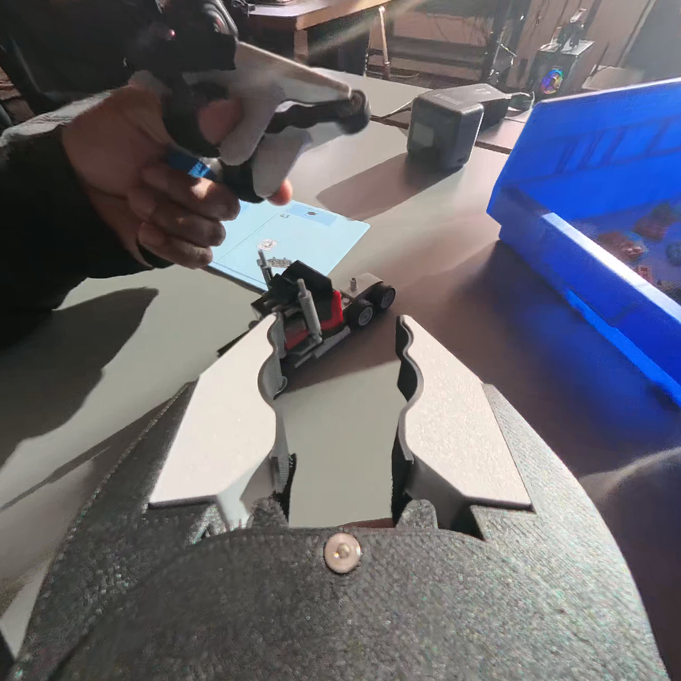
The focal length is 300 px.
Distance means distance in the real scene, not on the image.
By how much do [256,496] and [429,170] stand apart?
407 millimetres

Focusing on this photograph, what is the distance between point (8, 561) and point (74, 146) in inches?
8.72

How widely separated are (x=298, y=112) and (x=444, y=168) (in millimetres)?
242

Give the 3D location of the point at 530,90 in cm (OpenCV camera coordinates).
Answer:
(132.5, -173.9, 211.9)

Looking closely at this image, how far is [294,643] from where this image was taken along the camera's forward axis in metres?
0.040

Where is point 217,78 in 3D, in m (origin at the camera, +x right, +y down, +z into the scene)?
(-0.068, -0.144, 0.170)

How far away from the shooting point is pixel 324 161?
1.279 feet

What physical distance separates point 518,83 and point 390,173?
3.045m

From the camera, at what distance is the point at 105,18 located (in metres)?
0.931

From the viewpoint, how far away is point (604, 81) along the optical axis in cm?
155.7

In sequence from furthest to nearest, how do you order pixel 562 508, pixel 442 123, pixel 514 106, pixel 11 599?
pixel 514 106 > pixel 442 123 > pixel 11 599 > pixel 562 508

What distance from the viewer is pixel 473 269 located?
262mm

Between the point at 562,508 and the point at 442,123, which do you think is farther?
the point at 442,123

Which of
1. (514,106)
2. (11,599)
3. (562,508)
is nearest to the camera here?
(562,508)

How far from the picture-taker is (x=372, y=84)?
1.858 ft

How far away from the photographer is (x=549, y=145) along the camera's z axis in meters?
0.233

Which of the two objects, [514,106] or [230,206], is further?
[514,106]

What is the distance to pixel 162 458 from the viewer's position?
6.9 centimetres

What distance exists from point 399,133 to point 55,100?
122.0 cm

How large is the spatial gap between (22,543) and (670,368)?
13.91 inches

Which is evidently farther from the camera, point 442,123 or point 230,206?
point 442,123

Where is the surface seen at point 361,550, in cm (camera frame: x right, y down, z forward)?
(0.4, 3.6, 5.1)

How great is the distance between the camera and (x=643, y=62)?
2.099m
